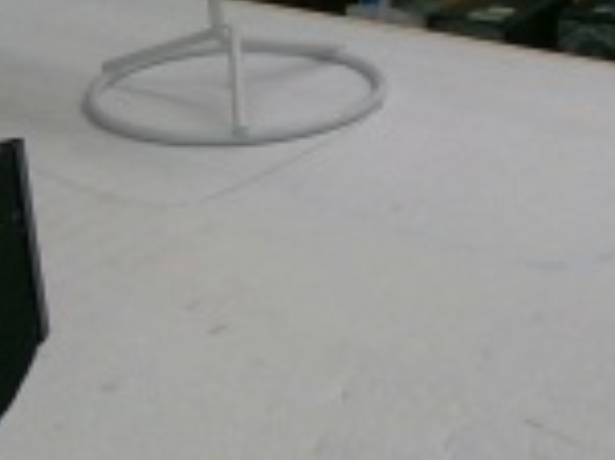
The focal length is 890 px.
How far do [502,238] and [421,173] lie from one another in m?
0.055

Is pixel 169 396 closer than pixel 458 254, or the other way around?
pixel 169 396

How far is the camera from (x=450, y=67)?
438 mm

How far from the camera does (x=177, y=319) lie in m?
0.247

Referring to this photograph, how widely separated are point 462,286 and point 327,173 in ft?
0.297

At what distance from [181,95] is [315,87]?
6.3 cm

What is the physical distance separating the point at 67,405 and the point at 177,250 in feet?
0.245

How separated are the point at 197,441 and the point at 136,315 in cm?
5.6

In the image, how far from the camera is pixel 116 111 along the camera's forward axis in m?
0.395

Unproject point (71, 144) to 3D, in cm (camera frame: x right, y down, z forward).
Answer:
(-9.5, -3.5, 36.1)

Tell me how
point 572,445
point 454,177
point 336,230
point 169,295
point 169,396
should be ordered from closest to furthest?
point 572,445, point 169,396, point 169,295, point 336,230, point 454,177

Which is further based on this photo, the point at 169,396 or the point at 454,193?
the point at 454,193

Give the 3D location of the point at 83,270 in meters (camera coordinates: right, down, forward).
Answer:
(-0.067, 0.012, 0.271)

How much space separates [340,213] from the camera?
30.0cm

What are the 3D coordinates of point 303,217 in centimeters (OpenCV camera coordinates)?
(-0.1, -0.5, 29.8)

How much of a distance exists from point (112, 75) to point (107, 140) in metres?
0.072

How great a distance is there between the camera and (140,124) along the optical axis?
1.252ft

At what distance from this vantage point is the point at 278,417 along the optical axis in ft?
0.687

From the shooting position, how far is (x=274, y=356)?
0.230 metres

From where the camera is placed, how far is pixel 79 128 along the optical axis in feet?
1.236

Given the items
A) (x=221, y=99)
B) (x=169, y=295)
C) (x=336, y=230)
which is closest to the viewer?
(x=169, y=295)

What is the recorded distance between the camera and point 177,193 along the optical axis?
0.316 m

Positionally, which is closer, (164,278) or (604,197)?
(164,278)
